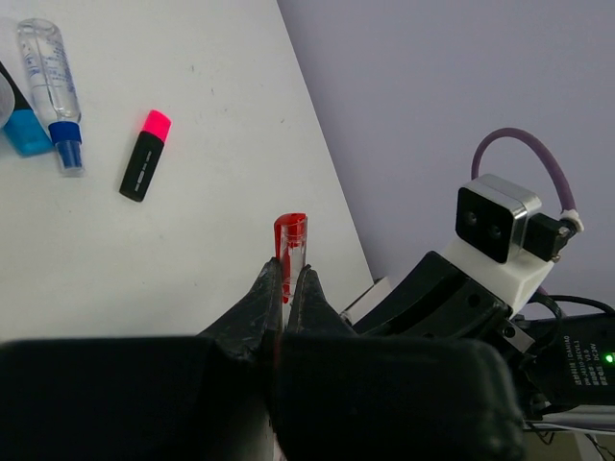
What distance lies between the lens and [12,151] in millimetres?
299

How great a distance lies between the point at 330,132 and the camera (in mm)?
767

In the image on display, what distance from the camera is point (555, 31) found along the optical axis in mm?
549

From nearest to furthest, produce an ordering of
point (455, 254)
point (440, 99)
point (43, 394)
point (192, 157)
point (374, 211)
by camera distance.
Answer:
point (43, 394)
point (455, 254)
point (192, 157)
point (440, 99)
point (374, 211)

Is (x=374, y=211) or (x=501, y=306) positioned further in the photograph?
(x=374, y=211)

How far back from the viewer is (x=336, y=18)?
0.71 meters

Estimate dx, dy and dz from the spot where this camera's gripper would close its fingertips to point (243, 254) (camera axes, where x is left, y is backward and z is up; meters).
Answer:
(0.075, -0.328, -0.010)

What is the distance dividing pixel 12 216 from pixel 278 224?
0.27 meters

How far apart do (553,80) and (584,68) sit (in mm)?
38

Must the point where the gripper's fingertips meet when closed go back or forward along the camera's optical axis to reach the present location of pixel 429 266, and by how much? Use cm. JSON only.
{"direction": "forward", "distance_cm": 8.0}

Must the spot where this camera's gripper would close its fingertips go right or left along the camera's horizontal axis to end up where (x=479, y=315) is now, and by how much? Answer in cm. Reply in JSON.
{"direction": "right", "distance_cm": 9.9}

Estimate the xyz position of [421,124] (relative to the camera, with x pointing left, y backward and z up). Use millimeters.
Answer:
(-204, -674, 197)

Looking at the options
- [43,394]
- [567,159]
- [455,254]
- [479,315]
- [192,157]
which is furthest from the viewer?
[567,159]

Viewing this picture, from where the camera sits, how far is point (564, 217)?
0.21 meters

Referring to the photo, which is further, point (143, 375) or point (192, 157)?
point (192, 157)

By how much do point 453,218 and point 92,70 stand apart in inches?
22.94

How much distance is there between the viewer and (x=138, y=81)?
41.6 cm

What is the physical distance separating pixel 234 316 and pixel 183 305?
0.32 m

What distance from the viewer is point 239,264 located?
46.7cm

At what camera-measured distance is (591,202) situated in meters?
0.57

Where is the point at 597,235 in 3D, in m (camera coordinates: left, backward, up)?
(-0.445, -0.573, -0.003)

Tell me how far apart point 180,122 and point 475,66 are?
0.48 meters

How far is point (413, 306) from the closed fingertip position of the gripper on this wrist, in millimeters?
99

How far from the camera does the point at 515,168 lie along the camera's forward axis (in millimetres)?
613

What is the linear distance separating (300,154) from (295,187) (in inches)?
2.85

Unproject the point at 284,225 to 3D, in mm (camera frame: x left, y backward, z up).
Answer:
(8, -133, 3)

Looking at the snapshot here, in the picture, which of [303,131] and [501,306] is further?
[303,131]
